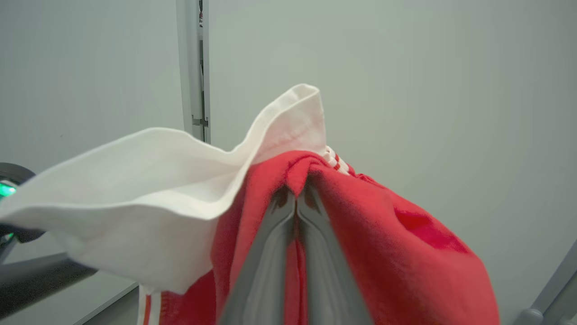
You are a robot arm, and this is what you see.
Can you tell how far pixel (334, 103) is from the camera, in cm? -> 53.9 cm
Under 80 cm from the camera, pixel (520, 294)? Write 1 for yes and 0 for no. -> 1
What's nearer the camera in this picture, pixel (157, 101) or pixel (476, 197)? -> Pixel (476, 197)
